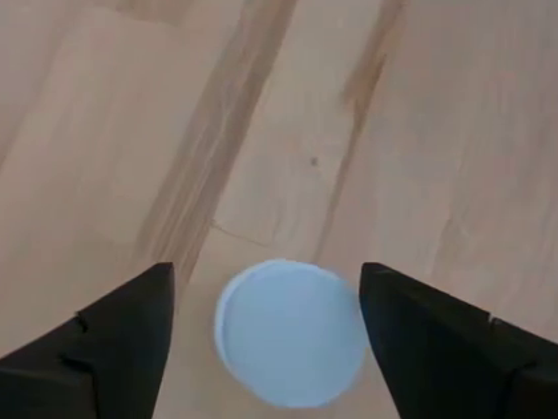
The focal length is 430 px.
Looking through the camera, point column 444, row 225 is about 20 cm away.
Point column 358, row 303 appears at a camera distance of 11 cm.
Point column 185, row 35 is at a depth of 20 cm.
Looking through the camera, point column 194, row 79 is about 19 cm away.
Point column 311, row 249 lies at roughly 19 cm from the camera.
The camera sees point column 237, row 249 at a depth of 18 cm.
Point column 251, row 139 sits 19 cm from the camera.
